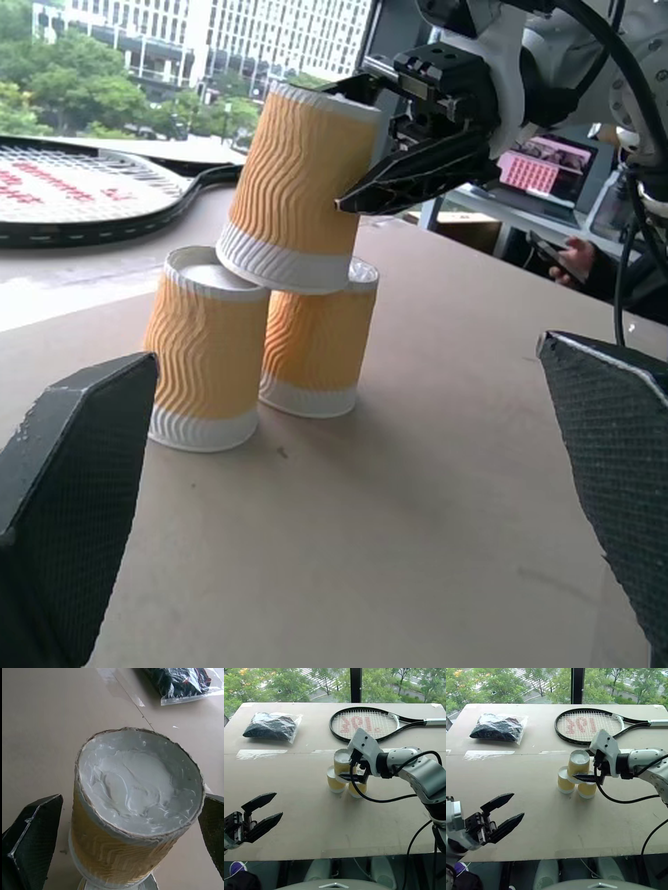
Q1. Depth to the spot at [348, 326], please. Tell me briefly.
A1. About 0.309 m from the camera.

Q2. Depth to the pyramid located at [273, 278], please. Tell me briefly.
A2. About 0.262 m from the camera.

Q3. Depth to the spot at [398, 261], please. Tell me briefly.
A3. About 0.643 m from the camera.

